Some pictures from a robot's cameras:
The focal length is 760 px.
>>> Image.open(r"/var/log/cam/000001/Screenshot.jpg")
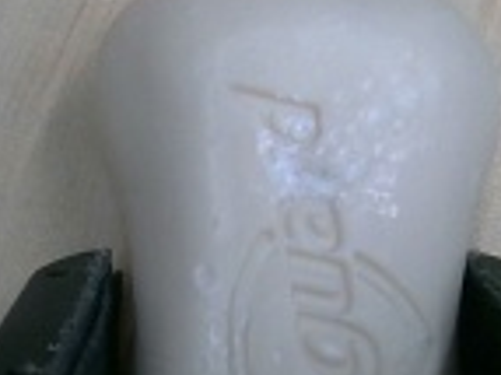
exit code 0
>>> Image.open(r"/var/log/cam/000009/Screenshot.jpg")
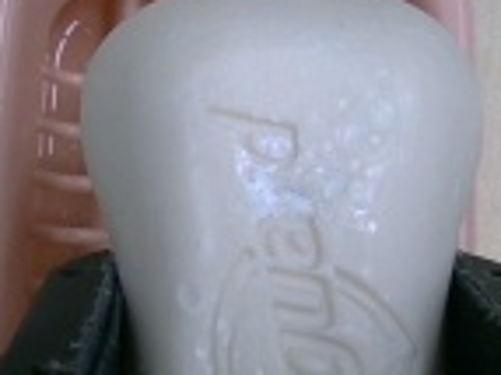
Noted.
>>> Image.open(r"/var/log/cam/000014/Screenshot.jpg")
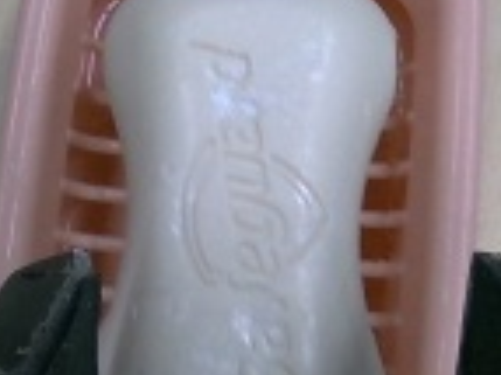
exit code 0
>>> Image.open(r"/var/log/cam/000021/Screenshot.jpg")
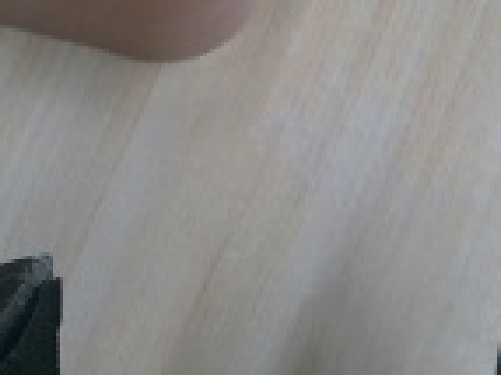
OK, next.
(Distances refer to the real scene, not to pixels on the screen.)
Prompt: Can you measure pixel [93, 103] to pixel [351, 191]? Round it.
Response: Roughly 5cm in a straight line.

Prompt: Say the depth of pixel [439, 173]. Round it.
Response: Looks like 15cm.

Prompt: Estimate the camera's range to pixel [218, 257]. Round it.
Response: 15cm or so.

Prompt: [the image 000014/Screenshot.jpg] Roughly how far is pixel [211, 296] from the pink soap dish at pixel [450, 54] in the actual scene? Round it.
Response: Somewhere around 6cm.

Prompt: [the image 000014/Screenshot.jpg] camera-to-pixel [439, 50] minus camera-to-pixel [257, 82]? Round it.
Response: 2cm farther.

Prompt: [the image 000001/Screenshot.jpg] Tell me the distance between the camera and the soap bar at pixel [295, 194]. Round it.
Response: I'd estimate 8cm.

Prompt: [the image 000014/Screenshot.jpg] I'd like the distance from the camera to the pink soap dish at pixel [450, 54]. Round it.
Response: Close to 14cm.

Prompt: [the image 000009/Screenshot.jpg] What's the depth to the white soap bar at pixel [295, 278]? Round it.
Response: The depth is 8cm.

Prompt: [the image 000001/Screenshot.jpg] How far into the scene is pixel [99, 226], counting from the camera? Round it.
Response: It's 11cm away.

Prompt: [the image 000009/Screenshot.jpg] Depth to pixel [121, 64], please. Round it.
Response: 9cm.

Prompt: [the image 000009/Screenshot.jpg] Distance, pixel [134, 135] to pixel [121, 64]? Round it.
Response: Close to 1cm.

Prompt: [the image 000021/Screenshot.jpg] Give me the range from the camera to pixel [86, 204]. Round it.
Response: Maybe 15cm.

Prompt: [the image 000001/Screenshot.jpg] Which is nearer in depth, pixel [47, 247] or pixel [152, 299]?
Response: Pixel [152, 299] is nearer.

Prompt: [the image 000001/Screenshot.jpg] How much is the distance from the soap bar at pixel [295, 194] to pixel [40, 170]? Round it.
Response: I get 5cm.

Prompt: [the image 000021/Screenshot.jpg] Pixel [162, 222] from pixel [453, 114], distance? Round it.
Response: Around 6cm.

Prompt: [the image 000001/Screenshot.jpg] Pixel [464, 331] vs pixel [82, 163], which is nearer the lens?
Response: The nearer one is pixel [464, 331].

